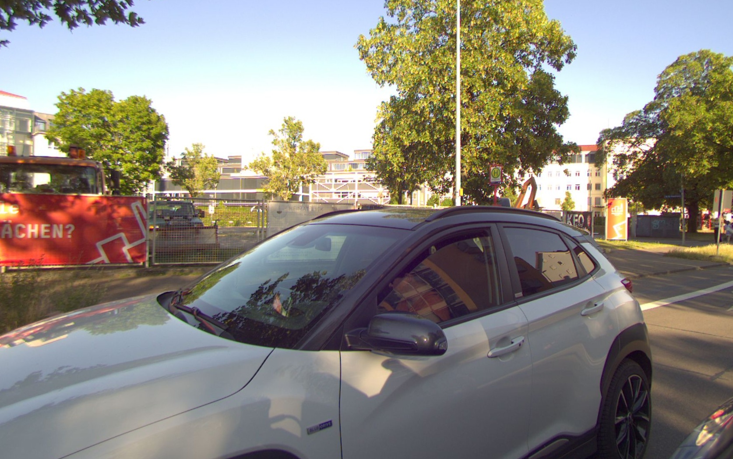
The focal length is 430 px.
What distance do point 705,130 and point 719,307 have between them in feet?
53.3

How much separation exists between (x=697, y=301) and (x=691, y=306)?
1.96 feet

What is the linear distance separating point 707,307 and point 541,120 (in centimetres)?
987

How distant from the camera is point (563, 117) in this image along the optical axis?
15187 millimetres

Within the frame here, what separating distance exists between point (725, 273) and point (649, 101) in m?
32.5

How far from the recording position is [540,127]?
55.3 feet

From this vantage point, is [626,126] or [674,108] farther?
[626,126]

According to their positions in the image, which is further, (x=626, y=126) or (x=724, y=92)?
(x=626, y=126)

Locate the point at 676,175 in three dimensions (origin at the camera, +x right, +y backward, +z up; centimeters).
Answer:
(2366, -3351, 401)

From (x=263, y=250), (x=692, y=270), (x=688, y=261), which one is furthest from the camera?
(x=688, y=261)

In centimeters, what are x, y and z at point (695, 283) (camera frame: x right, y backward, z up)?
(820, -1104, -129)

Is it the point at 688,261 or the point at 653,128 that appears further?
the point at 653,128

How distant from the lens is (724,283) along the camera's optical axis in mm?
11164

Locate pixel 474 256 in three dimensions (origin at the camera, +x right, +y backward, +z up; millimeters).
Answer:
(887, -3605, -214)

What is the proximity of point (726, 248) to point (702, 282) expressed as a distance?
12.4 meters

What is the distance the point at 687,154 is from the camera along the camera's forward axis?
880 inches

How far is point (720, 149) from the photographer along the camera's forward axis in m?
23.9

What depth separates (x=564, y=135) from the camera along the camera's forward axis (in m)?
16.8

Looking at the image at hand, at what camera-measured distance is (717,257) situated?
59.1 ft

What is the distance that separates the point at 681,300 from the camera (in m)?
8.70

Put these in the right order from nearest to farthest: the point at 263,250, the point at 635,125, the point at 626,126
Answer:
1. the point at 263,250
2. the point at 635,125
3. the point at 626,126

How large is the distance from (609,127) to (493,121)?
89.2 ft

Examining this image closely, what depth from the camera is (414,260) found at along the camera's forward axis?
3730mm
